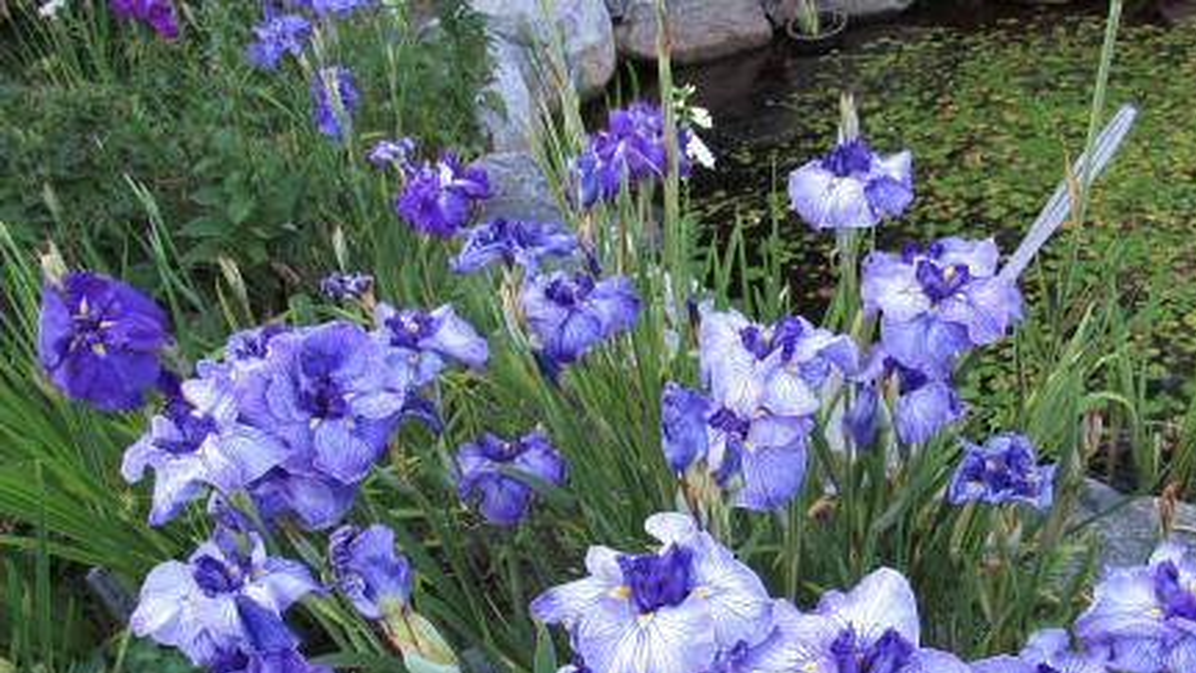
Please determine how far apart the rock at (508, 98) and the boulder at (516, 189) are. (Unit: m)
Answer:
0.723 m.
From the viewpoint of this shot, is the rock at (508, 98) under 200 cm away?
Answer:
Nope.
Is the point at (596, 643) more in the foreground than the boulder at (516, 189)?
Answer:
Yep.
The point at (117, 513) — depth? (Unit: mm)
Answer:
1781 mm.
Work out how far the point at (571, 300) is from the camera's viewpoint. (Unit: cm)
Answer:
145.5 cm.
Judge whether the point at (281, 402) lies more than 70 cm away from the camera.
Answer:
Yep.
